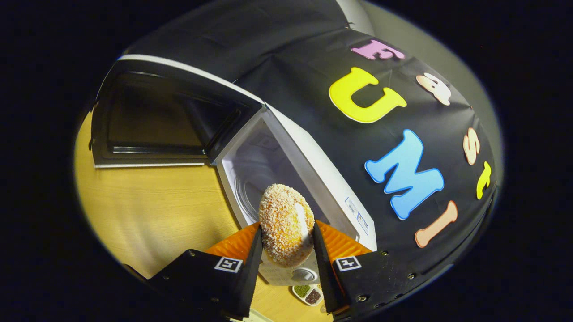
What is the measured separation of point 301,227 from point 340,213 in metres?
0.076

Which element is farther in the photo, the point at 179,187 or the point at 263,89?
the point at 263,89

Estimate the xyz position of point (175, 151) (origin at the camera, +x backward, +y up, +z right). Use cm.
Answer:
(-22.3, 2.8, -22.7)

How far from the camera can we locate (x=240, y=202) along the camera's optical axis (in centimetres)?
28.3

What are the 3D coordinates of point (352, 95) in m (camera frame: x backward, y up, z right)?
(-0.496, 0.330, 0.279)

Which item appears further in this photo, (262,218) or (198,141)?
(198,141)

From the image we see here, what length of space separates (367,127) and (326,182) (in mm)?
425

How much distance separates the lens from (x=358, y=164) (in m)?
0.488

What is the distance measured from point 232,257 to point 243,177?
278mm

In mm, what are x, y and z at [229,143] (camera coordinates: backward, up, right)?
(-296, 51, -129)

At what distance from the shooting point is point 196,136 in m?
0.239

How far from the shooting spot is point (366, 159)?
1.563ft

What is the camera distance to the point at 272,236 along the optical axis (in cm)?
11.2

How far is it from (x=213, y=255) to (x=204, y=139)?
0.266 m

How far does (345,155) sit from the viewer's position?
51.1 cm

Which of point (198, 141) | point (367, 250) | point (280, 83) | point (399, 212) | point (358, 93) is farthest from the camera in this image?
point (280, 83)

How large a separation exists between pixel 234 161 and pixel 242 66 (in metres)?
0.669

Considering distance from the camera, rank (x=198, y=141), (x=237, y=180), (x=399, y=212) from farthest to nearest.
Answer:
(x=399, y=212) → (x=237, y=180) → (x=198, y=141)

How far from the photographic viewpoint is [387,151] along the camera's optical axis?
17.38 inches

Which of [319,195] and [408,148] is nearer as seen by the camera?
[319,195]

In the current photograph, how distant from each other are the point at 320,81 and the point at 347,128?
30.1 centimetres

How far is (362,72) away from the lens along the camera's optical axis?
1.533 feet

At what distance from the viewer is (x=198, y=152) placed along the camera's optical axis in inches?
10.77
